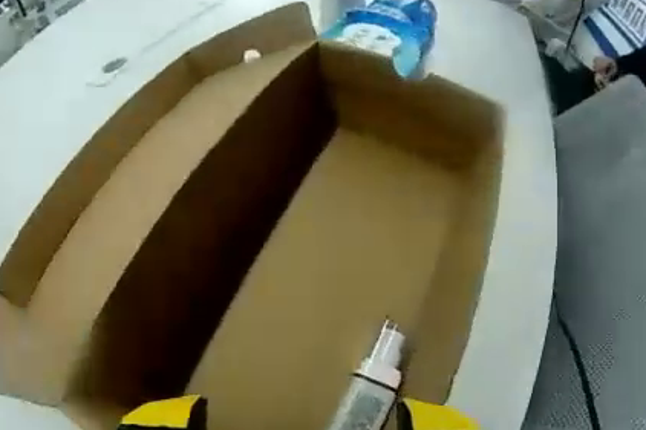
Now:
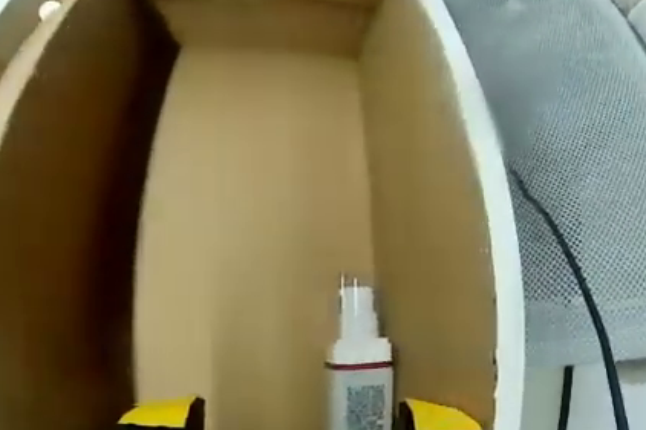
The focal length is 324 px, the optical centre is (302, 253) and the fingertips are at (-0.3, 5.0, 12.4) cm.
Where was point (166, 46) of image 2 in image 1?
[328, 118]
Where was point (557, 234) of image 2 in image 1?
[579, 365]
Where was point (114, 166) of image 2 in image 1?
[265, 193]
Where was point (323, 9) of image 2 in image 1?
[447, 131]
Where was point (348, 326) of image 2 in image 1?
[378, 353]
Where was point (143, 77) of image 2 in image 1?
[305, 137]
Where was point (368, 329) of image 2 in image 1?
[390, 361]
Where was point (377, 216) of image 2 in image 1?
[429, 291]
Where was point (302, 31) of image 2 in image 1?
[429, 142]
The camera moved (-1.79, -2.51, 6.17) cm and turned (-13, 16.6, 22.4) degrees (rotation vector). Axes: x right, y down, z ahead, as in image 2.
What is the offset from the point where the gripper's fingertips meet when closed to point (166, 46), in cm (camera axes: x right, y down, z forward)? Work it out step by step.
Match in image 1: (328, 118)
Lens distortion: too large to triangulate
Depth by eye: about 17.1 cm
Right of the camera: about -9.3 cm
Down from the camera: about -14.0 cm
From the fingertips = (right, down, depth) - fingertips = (-9.3, -14.0, 17.1) - (-0.3, 5.0, 12.4) = (-9.0, -19.0, 4.7) cm
Between the fingers? no
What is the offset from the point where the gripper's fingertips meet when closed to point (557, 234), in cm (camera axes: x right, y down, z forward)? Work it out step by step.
Match in image 1: (579, 365)
Lens distortion: too large to triangulate
Depth by eye: about 18.9 cm
Right of the camera: about 19.4 cm
Down from the camera: about -1.4 cm
From the fingertips = (right, down, depth) - fingertips = (19.4, -1.4, 18.9) - (-0.3, 5.0, 12.4) = (19.7, -6.4, 6.5) cm
Between the fingers? no
